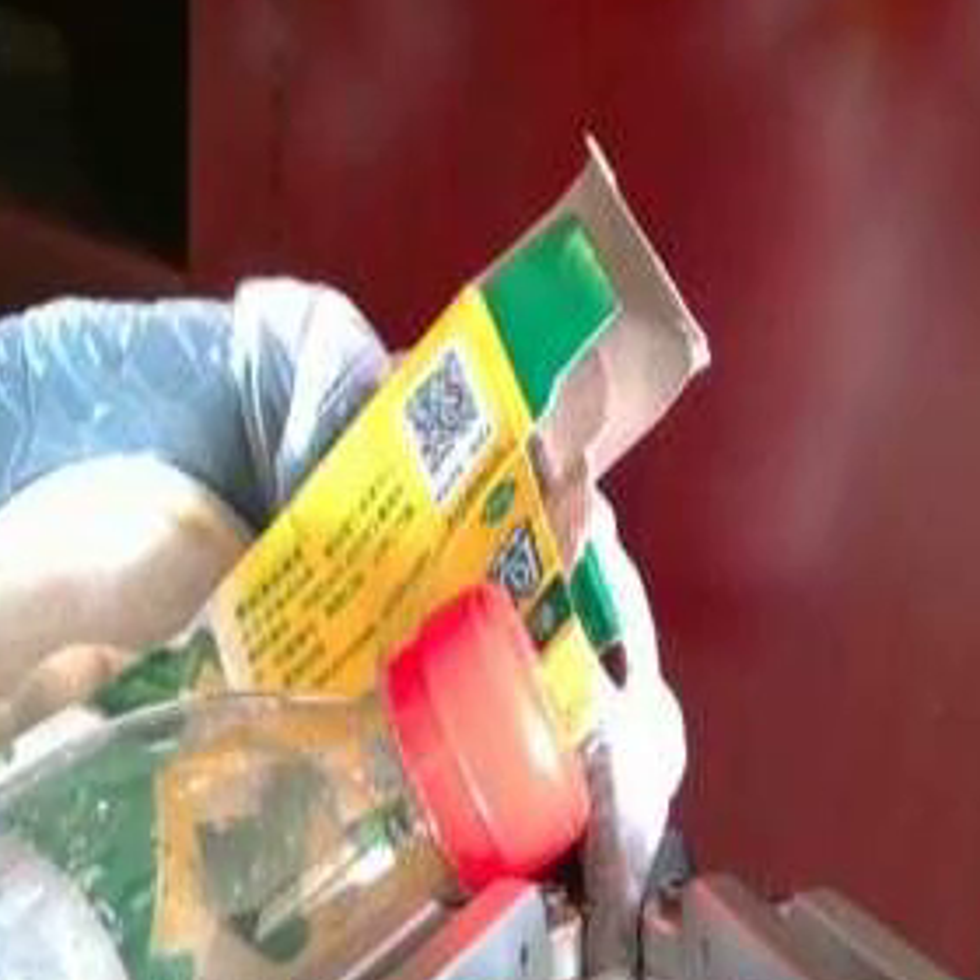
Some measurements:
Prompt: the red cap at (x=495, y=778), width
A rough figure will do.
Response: Approx. 2 cm

